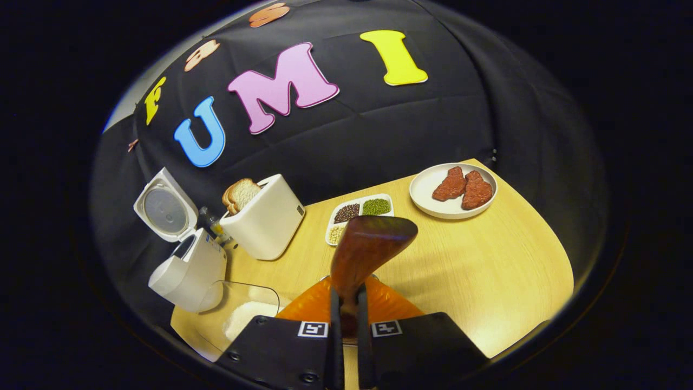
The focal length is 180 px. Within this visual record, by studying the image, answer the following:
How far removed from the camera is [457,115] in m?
0.468

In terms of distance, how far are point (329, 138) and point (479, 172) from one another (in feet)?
1.516

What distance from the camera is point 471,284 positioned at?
0.162m

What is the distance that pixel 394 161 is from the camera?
0.585m

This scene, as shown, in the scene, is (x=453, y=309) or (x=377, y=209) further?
(x=377, y=209)

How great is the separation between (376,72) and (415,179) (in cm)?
41.0

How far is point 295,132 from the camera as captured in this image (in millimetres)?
537

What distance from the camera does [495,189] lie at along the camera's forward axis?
0.249m

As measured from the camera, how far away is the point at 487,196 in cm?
25.5

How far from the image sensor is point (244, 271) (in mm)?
388

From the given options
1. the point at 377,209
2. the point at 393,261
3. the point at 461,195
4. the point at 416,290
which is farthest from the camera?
the point at 377,209

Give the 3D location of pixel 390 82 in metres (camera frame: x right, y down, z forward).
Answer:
(0.139, -0.424, 0.430)

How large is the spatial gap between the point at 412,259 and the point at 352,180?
43.3 centimetres

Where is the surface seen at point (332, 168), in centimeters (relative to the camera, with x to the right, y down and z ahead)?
(-5.4, -12.1, 60.8)

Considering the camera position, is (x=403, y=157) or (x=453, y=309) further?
(x=403, y=157)

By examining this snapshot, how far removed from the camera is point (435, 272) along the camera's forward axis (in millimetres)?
210

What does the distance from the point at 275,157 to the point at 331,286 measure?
59.1 centimetres
